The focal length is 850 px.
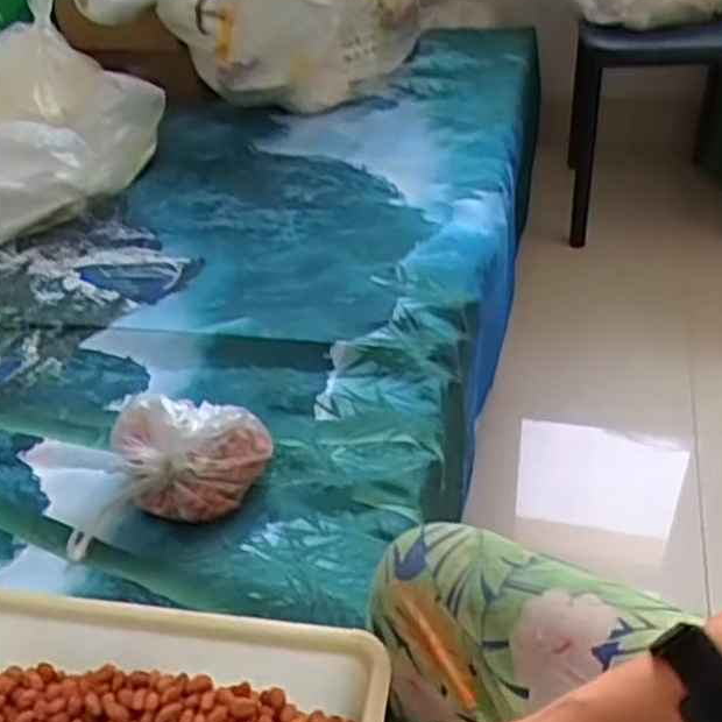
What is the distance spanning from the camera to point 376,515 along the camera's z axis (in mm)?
739

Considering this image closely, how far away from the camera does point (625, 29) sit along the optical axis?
1.447 m

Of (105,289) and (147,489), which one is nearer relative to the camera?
(147,489)

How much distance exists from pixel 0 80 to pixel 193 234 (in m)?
0.376

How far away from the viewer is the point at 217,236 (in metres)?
1.113

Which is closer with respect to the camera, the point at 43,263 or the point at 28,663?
the point at 28,663

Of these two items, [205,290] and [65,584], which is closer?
[65,584]

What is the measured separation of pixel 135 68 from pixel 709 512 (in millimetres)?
1642

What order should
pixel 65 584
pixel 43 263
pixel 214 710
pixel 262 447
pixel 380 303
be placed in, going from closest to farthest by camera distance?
pixel 214 710, pixel 65 584, pixel 262 447, pixel 380 303, pixel 43 263

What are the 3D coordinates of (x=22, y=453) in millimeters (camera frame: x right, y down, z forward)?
(-332, 91, 826)

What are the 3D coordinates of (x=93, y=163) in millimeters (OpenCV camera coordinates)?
(-358, -264, 1125)

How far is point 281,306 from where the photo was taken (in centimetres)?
98.5

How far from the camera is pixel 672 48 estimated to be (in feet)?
4.747

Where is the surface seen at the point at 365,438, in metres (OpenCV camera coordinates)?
(0.004, 0.074, 0.812)

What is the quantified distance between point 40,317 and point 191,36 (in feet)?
1.653

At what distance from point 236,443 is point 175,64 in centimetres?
75.7

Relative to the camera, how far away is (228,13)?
1.191 m

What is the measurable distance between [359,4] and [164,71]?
1.033 feet

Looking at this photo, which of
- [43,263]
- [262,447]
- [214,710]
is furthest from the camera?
[43,263]

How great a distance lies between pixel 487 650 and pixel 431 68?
3.676 feet

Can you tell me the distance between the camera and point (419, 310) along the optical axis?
944mm

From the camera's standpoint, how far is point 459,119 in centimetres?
126.8

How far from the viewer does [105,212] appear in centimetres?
116.4
